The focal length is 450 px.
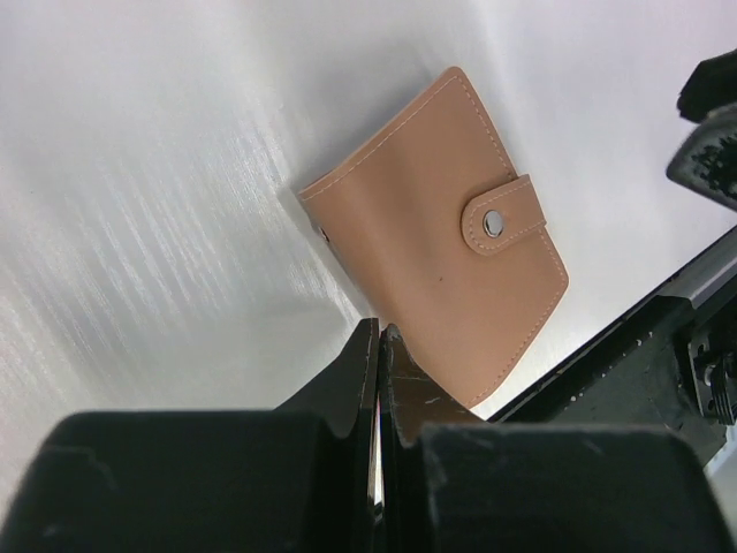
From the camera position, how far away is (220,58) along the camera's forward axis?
0.134 meters

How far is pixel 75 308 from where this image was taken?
0.410 ft

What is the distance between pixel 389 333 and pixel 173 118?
0.292 feet

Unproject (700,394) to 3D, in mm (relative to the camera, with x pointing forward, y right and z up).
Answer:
(266, 196, -70)

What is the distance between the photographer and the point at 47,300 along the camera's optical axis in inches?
4.80

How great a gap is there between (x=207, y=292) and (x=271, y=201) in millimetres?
35

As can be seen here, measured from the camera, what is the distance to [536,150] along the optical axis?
196mm

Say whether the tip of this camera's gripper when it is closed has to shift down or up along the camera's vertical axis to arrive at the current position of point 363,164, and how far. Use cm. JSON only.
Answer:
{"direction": "up", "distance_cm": 5.4}

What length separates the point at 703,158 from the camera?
8.8 cm

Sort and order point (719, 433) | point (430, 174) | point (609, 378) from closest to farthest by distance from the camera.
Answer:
point (430, 174), point (609, 378), point (719, 433)

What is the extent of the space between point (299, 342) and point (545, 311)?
4.02 inches

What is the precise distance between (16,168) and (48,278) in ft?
0.096

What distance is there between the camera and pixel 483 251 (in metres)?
0.164

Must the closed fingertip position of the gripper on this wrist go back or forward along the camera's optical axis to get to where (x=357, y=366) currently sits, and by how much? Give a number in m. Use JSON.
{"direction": "back", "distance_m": 0.047}

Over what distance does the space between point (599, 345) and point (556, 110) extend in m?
0.121

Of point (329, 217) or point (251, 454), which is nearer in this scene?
point (251, 454)

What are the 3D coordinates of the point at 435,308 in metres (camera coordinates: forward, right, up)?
(0.159, 0.022, -0.011)

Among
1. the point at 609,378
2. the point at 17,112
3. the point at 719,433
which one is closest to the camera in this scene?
the point at 17,112

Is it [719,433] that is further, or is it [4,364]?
[719,433]

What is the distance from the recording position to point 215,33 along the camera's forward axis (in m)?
0.133

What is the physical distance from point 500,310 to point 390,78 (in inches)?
3.74

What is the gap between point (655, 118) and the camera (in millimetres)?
231

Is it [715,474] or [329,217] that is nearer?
[329,217]

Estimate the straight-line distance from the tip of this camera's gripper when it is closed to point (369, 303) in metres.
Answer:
0.017

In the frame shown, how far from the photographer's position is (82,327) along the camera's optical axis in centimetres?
12.6

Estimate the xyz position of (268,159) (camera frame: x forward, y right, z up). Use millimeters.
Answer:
(144, -34, 38)

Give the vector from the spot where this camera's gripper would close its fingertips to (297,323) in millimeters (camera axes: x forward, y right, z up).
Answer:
(7, -27, 3)
